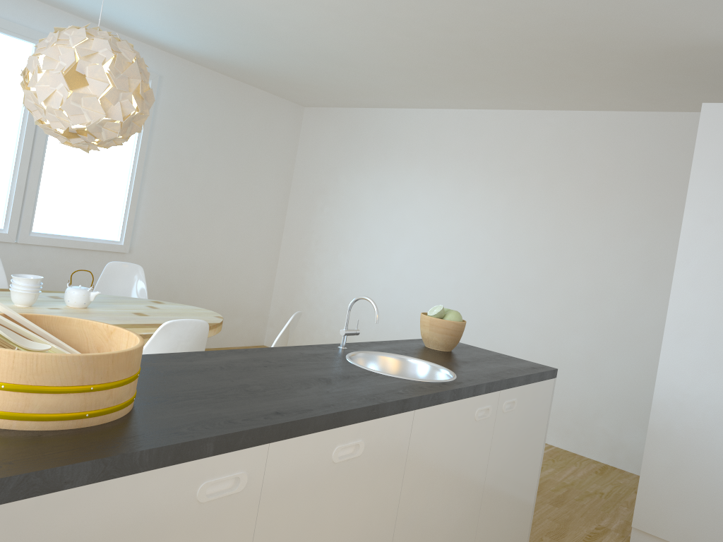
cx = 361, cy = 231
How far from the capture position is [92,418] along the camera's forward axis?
1172mm

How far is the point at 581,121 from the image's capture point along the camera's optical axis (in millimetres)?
5111

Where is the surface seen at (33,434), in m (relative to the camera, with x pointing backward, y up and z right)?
(-1.09, -0.35, -0.57)

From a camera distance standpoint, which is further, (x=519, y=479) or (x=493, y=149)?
(x=493, y=149)

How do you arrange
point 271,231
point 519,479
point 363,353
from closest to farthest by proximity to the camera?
point 363,353
point 519,479
point 271,231

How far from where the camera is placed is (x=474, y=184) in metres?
5.63

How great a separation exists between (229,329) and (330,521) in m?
5.14

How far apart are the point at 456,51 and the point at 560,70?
2.34 ft

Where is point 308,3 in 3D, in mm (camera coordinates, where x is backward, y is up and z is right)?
(-3735, 1362, -314)

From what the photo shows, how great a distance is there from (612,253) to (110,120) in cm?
371

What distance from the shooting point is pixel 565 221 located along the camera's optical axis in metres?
5.10

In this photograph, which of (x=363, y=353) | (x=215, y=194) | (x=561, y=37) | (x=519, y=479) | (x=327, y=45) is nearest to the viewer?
(x=363, y=353)

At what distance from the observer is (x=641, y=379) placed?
4.63m

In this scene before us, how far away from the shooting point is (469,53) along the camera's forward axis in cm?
414

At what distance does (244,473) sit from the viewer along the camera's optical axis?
1.31 meters

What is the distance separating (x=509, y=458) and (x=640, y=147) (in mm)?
3214

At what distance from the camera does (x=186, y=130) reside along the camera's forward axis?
580 cm

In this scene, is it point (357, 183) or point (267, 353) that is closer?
point (267, 353)

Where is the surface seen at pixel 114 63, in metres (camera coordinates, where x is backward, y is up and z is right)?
(-3.06, 0.82, -1.21)

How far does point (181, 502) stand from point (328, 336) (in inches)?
208

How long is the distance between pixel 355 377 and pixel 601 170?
3716 millimetres

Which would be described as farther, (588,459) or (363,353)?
(588,459)

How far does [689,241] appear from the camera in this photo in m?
3.32
